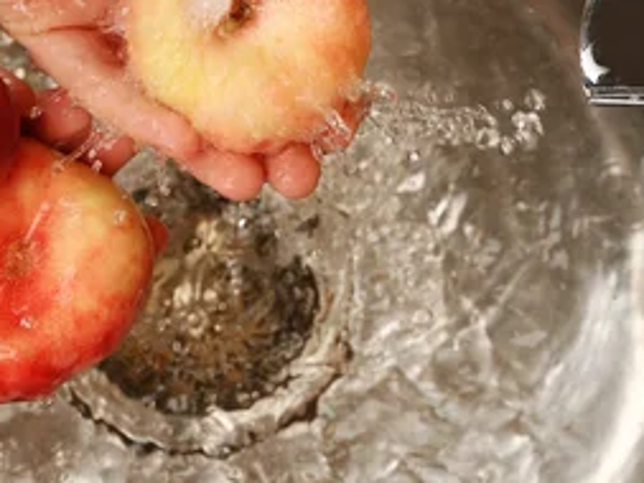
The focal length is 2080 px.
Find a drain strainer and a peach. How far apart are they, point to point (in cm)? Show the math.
Drain strainer: at (225, 326), depth ~ 66.6 cm
Peach: at (29, 280), depth ~ 57.7 cm
Offset in the image plane ~ 5.7 cm
Depth offset = 66.6 - 57.7 = 8.9 cm
Distance = sqrt(offset in the image plane**2 + depth offset**2) = sqrt(5.7**2 + 8.9**2) = 10.6 cm
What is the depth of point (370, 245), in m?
0.679
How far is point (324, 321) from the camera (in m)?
0.670
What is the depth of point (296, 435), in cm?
65.8
